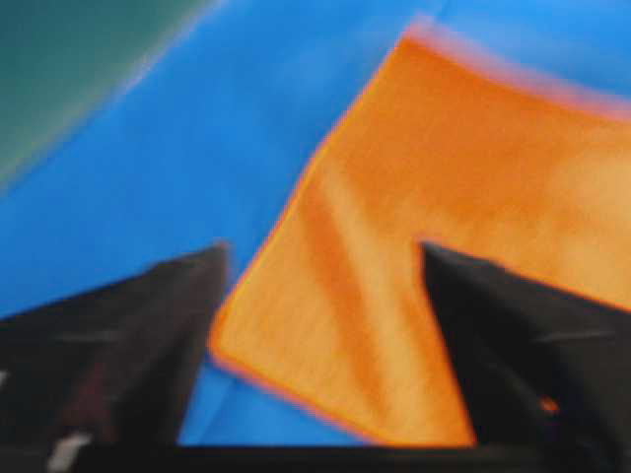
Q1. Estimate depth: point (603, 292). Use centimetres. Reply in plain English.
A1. In this image, the depth of point (603, 292) is roughly 34.4 centimeters.

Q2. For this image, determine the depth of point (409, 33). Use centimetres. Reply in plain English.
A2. Point (409, 33) appears at a camera distance of 47.8 centimeters.

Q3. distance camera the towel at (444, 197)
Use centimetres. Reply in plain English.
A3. The estimated depth of the towel at (444, 197) from the camera is 37.9 centimeters.

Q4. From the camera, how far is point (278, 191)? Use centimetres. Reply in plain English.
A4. Looking through the camera, point (278, 191) is about 37.6 centimeters away.

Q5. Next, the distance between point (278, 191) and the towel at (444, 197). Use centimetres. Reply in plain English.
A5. The actual distance between point (278, 191) and the towel at (444, 197) is close to 10.0 centimeters.

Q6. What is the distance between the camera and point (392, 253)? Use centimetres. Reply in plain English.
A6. Relative to the camera, point (392, 253) sits at a depth of 35.3 centimeters.

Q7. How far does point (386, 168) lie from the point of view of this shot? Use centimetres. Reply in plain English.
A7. The camera is separated from point (386, 168) by 39.2 centimeters.

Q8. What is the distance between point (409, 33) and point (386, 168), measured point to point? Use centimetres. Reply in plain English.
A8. From point (409, 33) to point (386, 168) it is 14.4 centimeters.

